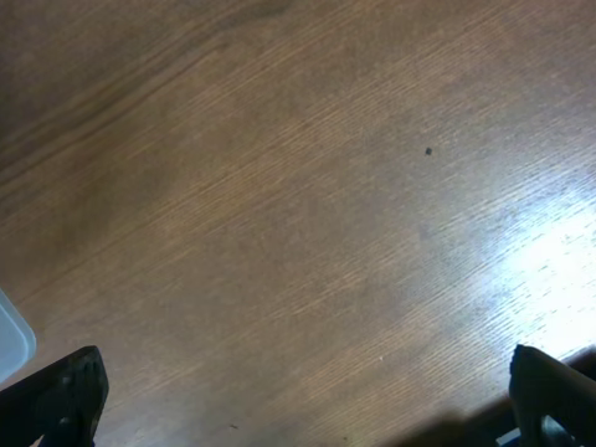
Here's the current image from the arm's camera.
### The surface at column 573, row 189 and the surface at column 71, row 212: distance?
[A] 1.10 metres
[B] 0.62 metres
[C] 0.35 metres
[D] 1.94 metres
[C]

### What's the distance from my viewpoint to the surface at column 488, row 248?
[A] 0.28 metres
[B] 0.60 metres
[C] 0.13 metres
[A]

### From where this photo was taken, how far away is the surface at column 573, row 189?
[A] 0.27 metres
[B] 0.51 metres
[A]

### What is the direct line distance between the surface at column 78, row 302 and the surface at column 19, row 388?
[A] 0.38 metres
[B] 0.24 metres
[B]

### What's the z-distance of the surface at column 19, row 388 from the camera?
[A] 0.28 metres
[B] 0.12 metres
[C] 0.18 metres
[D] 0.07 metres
[D]

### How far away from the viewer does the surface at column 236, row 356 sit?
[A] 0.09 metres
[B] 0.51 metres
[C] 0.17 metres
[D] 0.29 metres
[D]

